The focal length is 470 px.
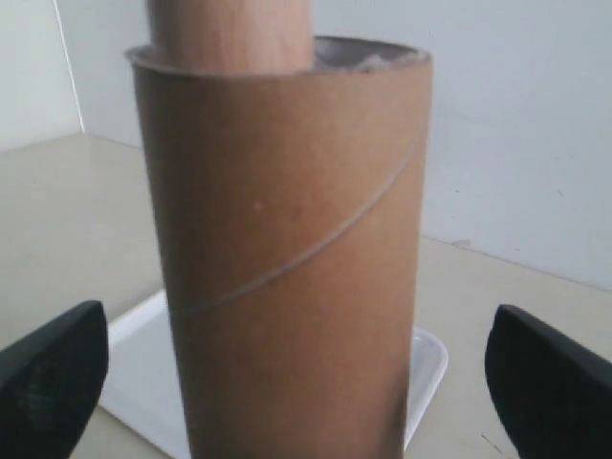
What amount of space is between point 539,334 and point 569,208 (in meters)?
0.411

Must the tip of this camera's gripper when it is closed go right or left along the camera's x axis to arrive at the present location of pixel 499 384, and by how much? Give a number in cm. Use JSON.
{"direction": "right", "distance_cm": 4.8}

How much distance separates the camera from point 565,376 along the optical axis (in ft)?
0.297

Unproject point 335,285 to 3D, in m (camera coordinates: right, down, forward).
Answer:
(0.005, 0.012, 0.075)

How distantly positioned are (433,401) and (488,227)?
0.235 meters

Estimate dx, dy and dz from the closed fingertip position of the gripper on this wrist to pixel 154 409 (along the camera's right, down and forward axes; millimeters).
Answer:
(-108, 113, 223)

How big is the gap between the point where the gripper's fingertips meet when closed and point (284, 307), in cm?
4.8

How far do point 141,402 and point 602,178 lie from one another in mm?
432

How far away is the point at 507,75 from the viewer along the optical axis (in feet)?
1.474

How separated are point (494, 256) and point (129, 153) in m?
0.664

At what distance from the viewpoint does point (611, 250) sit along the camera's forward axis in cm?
44.6

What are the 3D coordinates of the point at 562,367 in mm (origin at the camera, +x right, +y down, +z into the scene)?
(50, 31, 92)

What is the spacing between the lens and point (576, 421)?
0.286ft

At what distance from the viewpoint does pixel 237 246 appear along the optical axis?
0.235 feet

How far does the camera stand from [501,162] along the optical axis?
48.2 centimetres

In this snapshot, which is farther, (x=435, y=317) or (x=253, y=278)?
(x=435, y=317)

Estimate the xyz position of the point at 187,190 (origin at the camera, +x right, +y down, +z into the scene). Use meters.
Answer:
(-0.018, -0.003, 0.071)

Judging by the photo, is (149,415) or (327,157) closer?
(327,157)

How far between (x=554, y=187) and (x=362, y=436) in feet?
1.440

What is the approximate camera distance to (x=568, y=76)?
1.374ft

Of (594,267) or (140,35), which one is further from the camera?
(140,35)

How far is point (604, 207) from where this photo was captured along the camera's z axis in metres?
0.437

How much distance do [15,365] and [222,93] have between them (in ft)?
0.204

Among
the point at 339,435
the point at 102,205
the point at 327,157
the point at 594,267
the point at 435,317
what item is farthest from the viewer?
the point at 102,205

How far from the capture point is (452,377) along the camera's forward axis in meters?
0.363

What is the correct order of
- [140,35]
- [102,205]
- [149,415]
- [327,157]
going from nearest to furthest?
1. [327,157]
2. [149,415]
3. [102,205]
4. [140,35]

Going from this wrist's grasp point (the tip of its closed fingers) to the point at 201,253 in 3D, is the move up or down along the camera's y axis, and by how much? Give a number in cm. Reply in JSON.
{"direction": "up", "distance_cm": 2.5}
